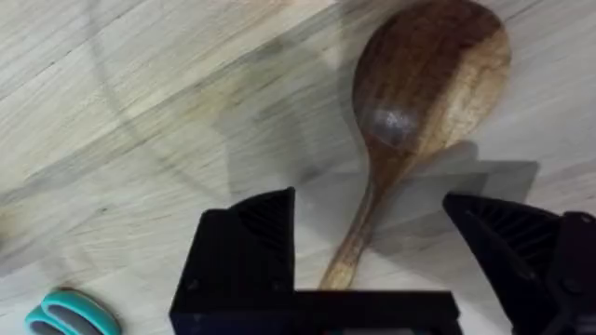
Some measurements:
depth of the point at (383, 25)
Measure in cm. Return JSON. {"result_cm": 16.1}
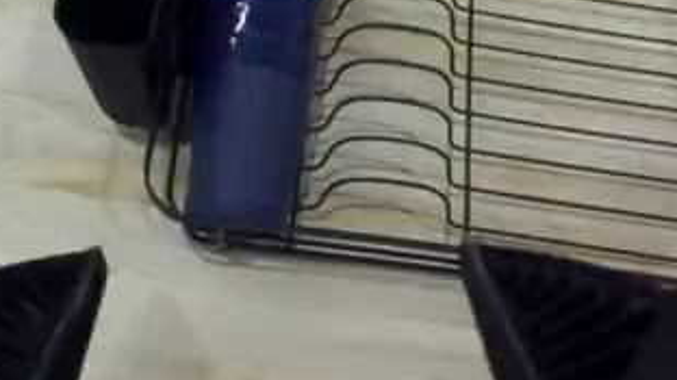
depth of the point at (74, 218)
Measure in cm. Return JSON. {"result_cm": 48.7}
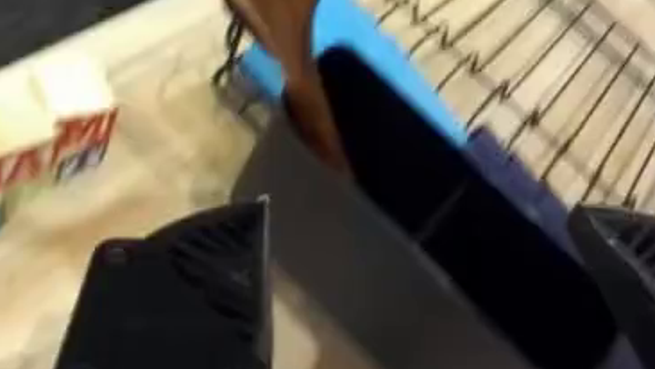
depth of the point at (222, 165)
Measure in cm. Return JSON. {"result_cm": 36.3}
